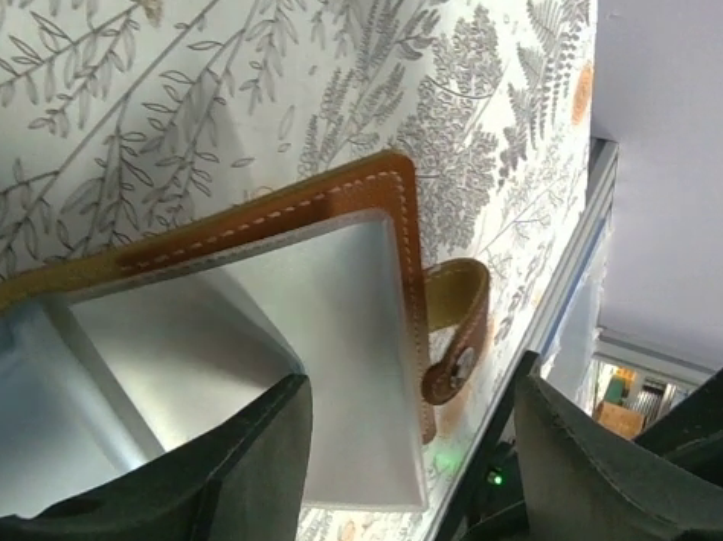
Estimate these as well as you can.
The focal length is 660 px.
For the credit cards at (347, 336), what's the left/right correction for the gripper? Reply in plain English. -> About 14 millimetres to the left, I think.
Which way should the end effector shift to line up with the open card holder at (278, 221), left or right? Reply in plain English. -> My answer: left.
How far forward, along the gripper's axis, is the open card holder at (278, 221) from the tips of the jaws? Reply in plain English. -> 9 millimetres ahead.
